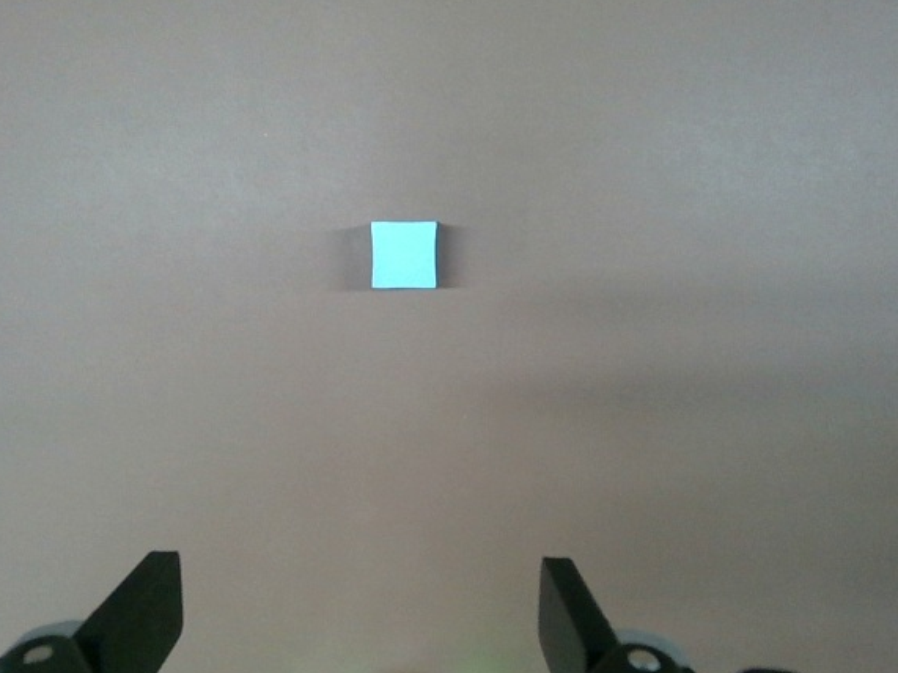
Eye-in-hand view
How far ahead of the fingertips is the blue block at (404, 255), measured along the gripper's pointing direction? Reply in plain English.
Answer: Only counting the approach direction, the blue block at (404, 255) is forward of the fingertip plane by 407 mm.
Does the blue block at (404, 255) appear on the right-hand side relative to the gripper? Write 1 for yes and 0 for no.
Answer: 1
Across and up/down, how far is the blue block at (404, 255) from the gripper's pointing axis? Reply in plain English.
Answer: To center the blue block at (404, 255) on the tool axis, the gripper moves 14 mm right and 125 mm up.
